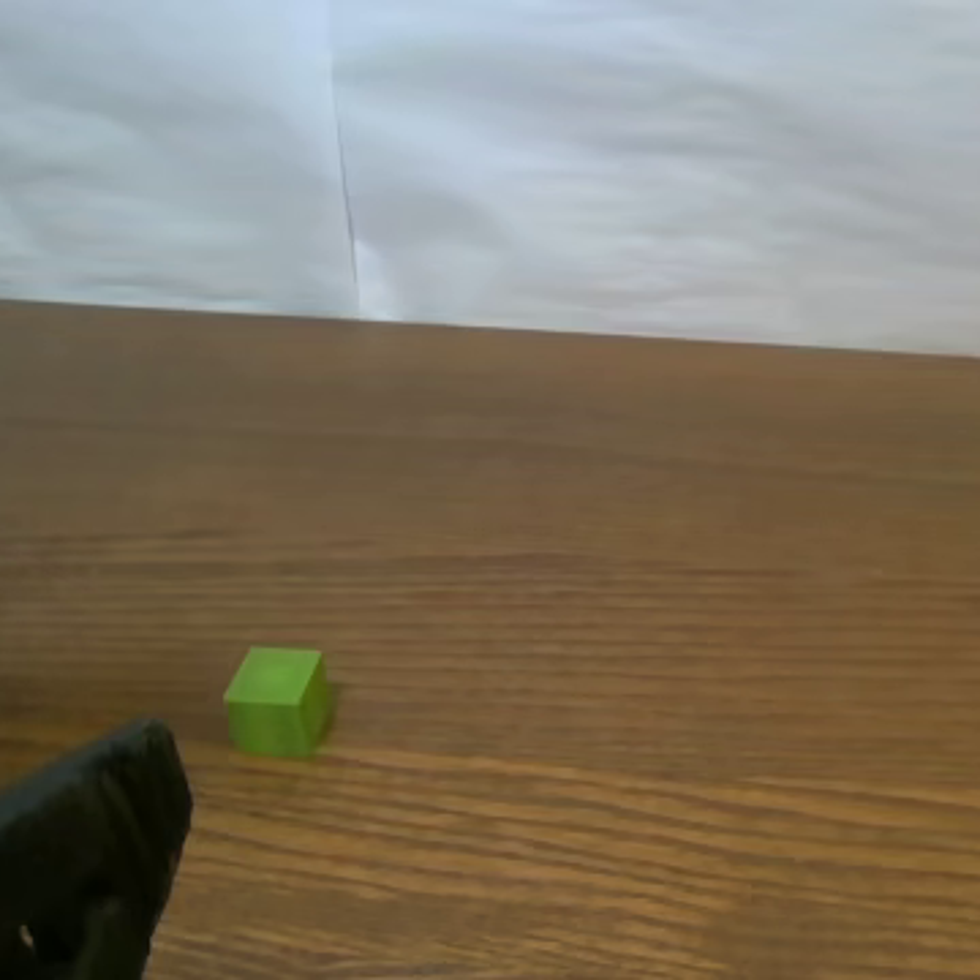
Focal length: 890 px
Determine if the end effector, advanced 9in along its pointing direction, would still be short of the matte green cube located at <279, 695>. No
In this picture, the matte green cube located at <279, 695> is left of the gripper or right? Left
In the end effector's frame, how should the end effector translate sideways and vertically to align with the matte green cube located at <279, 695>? 4.7in to the left; 5.1in down
